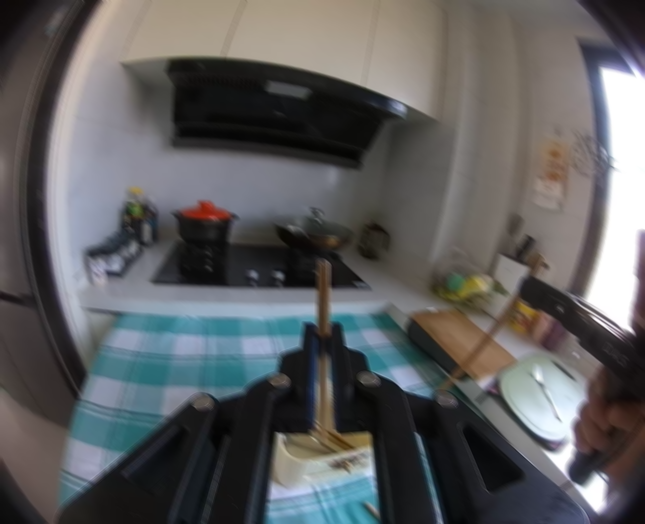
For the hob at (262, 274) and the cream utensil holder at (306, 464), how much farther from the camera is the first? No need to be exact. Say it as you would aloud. Twenty-four inches
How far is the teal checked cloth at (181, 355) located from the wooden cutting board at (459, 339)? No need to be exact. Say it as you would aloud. Twenty-nine inches
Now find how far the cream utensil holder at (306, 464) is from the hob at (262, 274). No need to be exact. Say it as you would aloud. Twenty-seven inches
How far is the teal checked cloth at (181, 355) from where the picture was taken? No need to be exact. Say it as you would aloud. Nineteen inches
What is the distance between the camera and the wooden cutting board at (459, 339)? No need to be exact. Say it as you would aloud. Twenty-four inches
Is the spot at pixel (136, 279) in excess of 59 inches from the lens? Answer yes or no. No
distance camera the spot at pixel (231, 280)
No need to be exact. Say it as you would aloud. Thirty inches
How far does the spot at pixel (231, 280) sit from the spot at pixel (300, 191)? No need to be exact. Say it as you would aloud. Twenty-four inches
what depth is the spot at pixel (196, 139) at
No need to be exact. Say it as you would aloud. Thirty-three inches
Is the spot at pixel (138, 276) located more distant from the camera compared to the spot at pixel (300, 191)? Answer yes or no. No
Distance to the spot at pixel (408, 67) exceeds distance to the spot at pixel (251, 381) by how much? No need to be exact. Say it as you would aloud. Ten inches
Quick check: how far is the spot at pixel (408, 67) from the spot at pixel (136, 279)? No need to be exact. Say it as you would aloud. Fifty inches
